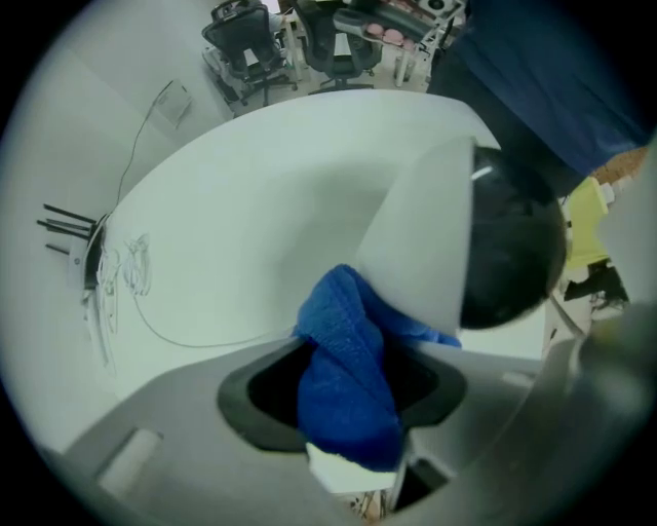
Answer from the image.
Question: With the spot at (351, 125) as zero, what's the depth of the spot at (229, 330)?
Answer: approximately -2.0 cm

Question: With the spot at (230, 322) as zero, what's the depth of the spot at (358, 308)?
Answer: approximately -3.5 cm

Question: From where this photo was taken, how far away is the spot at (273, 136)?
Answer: approximately 15.5 cm

